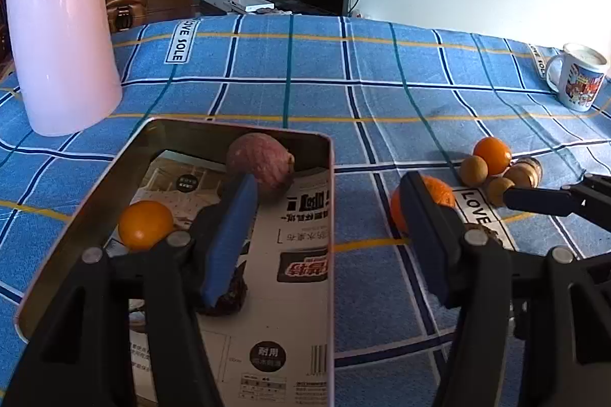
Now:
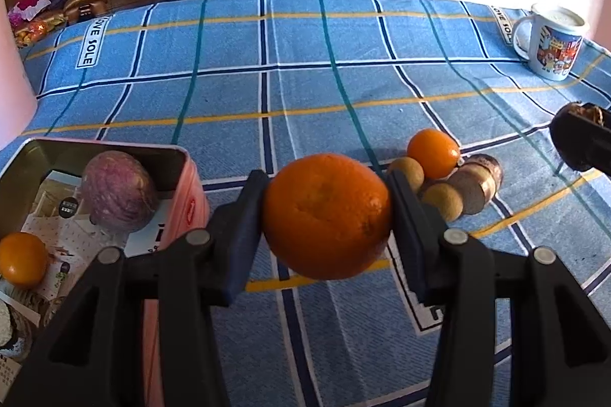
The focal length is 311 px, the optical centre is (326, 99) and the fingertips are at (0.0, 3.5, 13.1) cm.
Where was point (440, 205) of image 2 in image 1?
[501, 189]
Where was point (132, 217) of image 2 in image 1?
[279, 187]
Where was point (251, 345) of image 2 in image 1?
[380, 284]
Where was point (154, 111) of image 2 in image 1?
[256, 109]
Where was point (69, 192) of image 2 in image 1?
[187, 170]
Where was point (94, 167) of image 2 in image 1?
[249, 143]
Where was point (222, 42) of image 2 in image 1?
[310, 56]
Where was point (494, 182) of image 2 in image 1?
[537, 177]
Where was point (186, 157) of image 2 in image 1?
[329, 141]
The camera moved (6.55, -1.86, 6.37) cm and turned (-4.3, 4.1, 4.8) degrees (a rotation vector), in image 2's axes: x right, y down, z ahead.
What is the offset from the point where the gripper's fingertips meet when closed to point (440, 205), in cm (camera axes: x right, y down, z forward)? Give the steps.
Same point in image 1: (501, 189)
Lens distortion: too large to triangulate
Estimated depth ≈ 17.3 cm
Right of the camera ≈ 6.9 cm
Down from the camera ≈ 6.5 cm
From the fingertips = (right, down, depth) - fingertips = (6.9, 6.5, 17.3) - (0.0, 3.5, 13.1) = (6.9, 3.0, 4.2) cm
Between the fingers? no
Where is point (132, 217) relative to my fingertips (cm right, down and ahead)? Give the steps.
Same point in image 1: (279, 187)
Lens distortion: too large to triangulate
Estimated depth ≈ 13.7 cm
Right of the camera ≈ -10.7 cm
Down from the camera ≈ 6.5 cm
From the fingertips = (right, down, depth) - fingertips = (-10.7, 6.5, 13.7) - (0.0, 3.5, 13.1) = (-10.7, 3.0, 0.6) cm
Between the fingers? no
